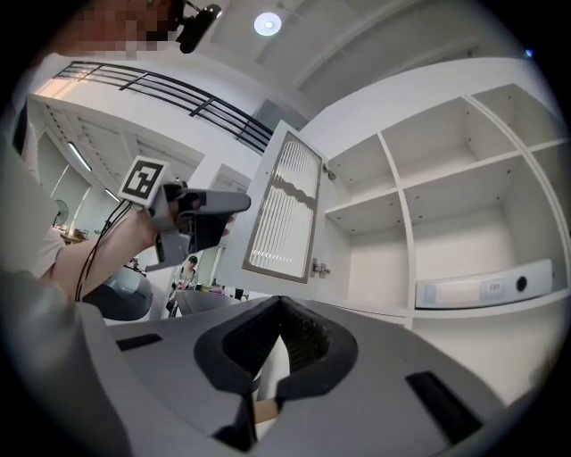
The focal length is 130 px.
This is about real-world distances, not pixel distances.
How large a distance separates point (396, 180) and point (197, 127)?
197.7cm

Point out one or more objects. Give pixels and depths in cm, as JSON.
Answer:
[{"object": "door", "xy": [283, 208], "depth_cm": 39.7}]

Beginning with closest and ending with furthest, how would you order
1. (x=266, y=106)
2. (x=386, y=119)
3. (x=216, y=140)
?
(x=386, y=119)
(x=216, y=140)
(x=266, y=106)

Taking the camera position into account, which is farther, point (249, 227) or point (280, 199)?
point (280, 199)

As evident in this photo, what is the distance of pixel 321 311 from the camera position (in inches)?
3.22

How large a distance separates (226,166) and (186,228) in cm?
150.9

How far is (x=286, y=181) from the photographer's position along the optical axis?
0.428 m

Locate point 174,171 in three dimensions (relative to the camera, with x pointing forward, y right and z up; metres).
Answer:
(1.911, -1.982, 1.019)

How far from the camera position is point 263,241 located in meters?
0.341

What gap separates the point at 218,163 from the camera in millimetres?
1327

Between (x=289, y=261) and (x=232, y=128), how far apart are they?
2518 millimetres

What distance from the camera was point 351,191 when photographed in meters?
0.727

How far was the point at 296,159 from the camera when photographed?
0.481 meters

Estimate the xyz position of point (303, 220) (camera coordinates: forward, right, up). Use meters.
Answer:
(0.435, 0.061, 0.028)

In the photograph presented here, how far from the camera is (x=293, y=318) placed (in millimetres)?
89

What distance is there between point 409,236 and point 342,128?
1294mm

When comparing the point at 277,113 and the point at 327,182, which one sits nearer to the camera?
the point at 327,182

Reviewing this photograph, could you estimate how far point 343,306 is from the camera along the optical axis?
1.003 feet
